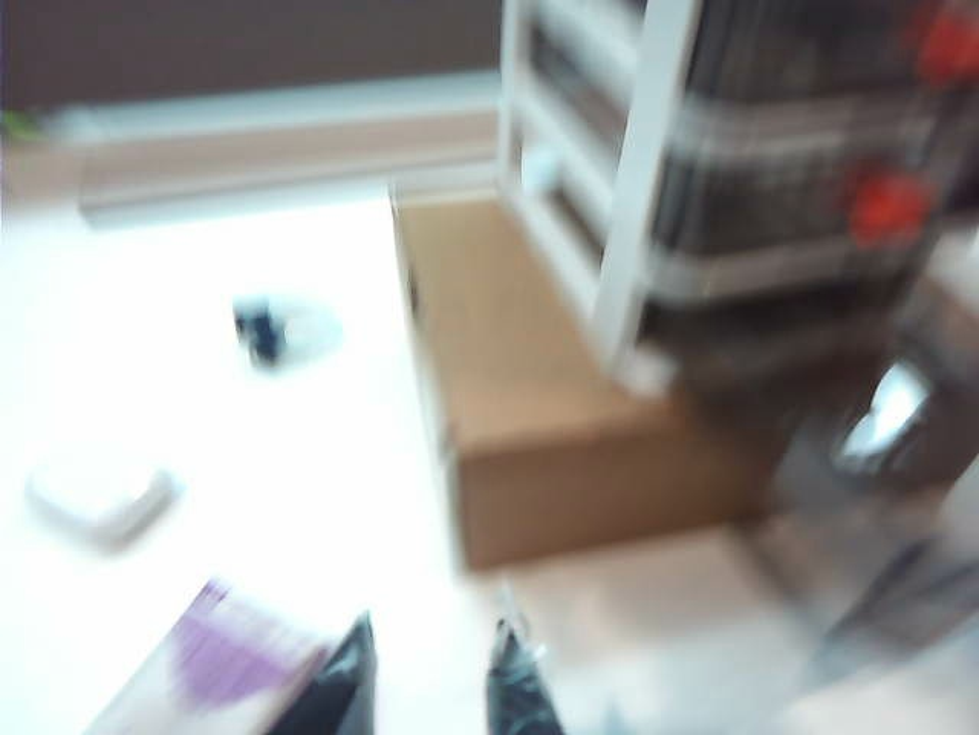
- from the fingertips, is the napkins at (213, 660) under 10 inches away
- Yes
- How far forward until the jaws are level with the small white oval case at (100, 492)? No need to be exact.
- 17 centimetres
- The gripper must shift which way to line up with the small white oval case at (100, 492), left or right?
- Left
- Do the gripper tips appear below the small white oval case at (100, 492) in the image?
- Yes
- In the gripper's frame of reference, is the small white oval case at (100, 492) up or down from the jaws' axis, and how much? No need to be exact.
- Down 11 centimetres
